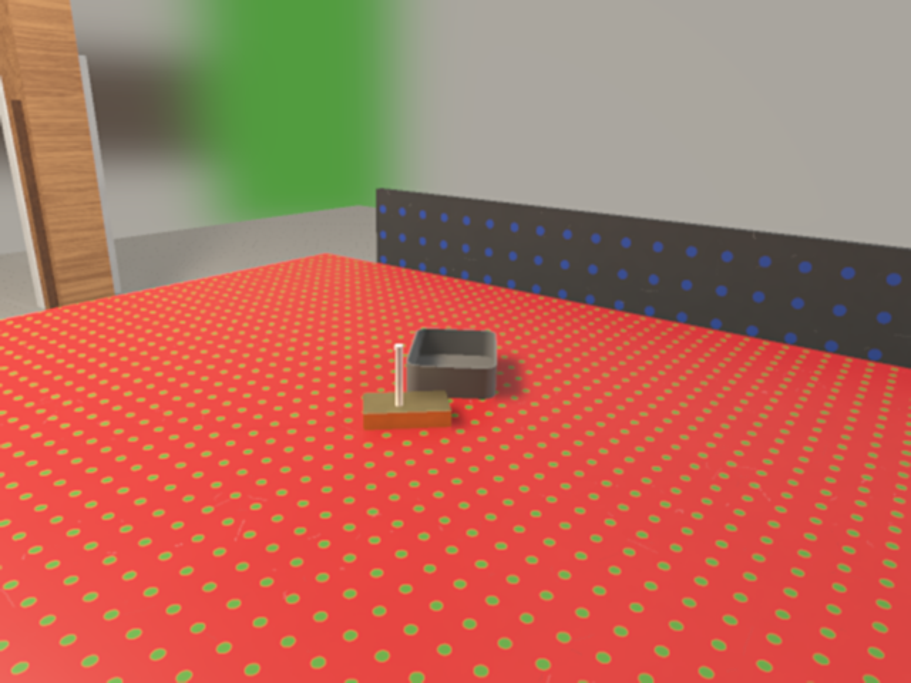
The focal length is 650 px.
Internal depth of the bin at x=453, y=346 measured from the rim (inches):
1.2
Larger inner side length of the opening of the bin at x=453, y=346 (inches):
4.6
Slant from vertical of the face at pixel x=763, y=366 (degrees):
90
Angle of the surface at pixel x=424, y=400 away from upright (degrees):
90
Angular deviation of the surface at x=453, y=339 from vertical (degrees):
0
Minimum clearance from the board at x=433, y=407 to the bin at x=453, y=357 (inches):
0.8
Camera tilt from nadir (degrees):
71
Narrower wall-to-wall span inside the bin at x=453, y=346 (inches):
3.4
